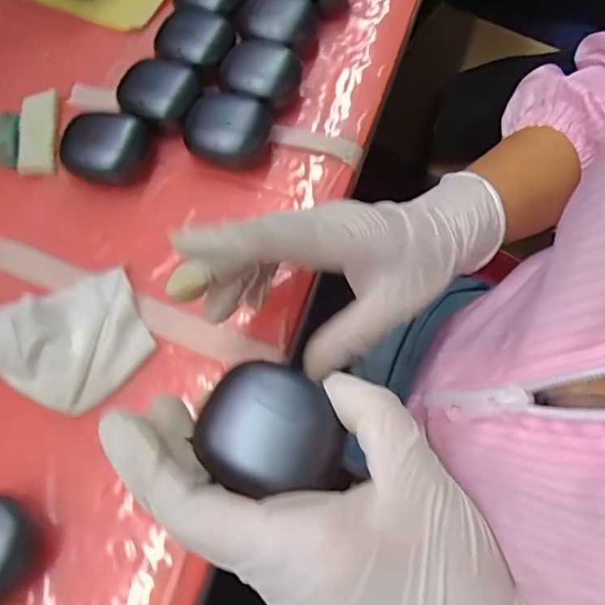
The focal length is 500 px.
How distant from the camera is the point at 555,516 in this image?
16.3 cm

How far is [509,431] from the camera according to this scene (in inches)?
7.47

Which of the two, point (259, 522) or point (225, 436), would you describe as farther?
point (225, 436)

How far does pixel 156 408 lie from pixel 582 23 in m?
1.557

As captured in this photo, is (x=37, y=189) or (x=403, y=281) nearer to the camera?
(x=403, y=281)

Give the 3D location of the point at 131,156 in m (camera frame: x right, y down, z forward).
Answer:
(-0.114, -0.097, 0.335)

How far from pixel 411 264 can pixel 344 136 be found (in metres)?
0.150

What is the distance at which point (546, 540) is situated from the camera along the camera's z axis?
159 millimetres

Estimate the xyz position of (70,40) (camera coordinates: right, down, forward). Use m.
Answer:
(-0.185, -0.210, 0.401)

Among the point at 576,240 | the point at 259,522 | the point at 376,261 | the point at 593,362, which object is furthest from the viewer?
the point at 376,261

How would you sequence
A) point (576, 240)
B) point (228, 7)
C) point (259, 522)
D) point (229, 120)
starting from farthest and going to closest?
point (228, 7) → point (229, 120) → point (576, 240) → point (259, 522)

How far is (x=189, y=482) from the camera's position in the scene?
16.4 centimetres

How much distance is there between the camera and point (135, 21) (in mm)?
442

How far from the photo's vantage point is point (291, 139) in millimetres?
357

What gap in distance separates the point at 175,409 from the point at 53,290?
0.533 ft

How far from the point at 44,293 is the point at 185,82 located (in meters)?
0.170

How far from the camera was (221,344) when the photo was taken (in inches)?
11.77

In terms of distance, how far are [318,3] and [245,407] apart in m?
0.332

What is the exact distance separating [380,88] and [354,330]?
22.0 cm

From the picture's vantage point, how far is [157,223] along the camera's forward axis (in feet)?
1.091

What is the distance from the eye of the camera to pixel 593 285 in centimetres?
18.9

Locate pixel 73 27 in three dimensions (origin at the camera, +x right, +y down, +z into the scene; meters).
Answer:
(-0.184, -0.221, 0.403)

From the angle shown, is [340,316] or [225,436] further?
[340,316]
